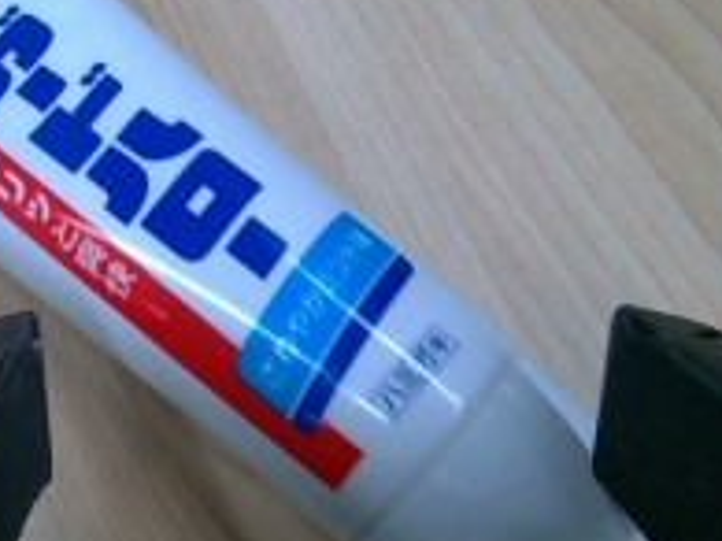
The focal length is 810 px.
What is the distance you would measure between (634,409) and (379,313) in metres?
0.034

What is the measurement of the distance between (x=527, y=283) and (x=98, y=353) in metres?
0.082

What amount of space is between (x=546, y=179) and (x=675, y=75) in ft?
0.130

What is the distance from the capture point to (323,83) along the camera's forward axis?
16.4cm

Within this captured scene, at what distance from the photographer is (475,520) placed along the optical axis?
11.0 centimetres

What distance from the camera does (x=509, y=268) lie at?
0.524ft

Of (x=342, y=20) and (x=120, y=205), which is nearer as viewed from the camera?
(x=120, y=205)

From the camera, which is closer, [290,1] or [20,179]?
[20,179]

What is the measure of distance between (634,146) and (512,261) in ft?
0.124

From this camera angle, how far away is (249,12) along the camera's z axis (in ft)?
0.545

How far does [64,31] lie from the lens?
0.132 m

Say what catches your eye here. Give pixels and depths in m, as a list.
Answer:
- tube [194, 246]: 0.114 m

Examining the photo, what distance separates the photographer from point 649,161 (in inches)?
6.83

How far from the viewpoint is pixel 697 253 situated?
169 millimetres

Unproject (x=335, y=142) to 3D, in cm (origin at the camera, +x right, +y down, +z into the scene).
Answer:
(-0.6, -2.5, 16.1)

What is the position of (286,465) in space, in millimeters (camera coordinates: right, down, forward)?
(-11, 27, 112)

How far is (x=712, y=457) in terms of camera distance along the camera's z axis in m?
0.081

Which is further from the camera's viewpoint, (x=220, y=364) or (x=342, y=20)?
(x=342, y=20)
